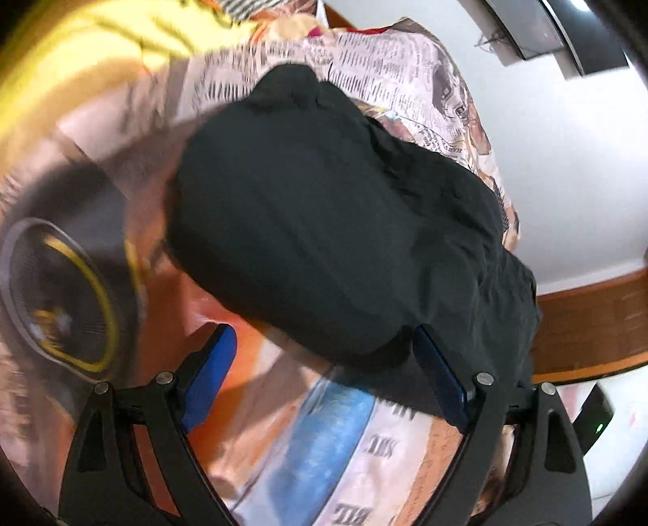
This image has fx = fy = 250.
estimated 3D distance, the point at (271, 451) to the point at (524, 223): 1.913 metres
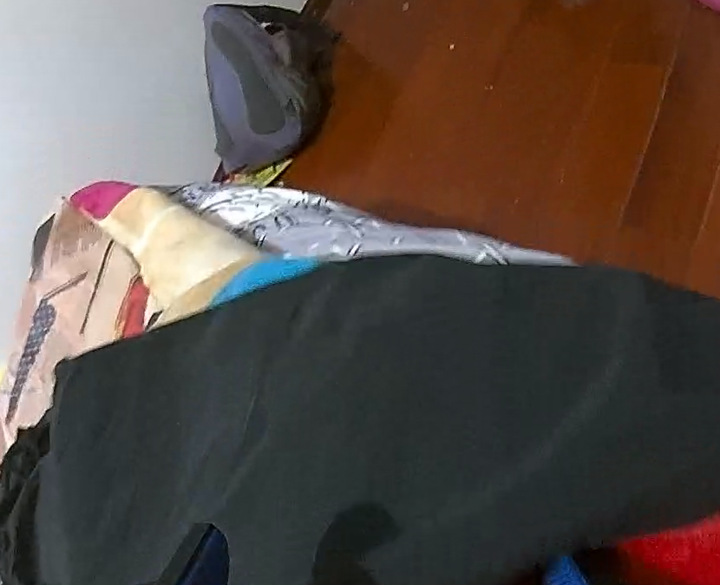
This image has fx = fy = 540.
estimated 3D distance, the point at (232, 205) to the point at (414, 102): 0.628 metres
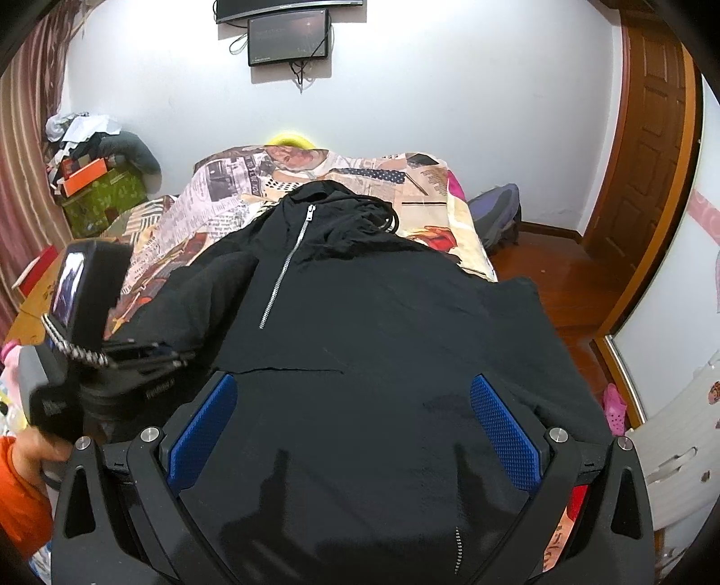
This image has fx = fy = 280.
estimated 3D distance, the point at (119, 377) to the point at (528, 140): 1.919 metres
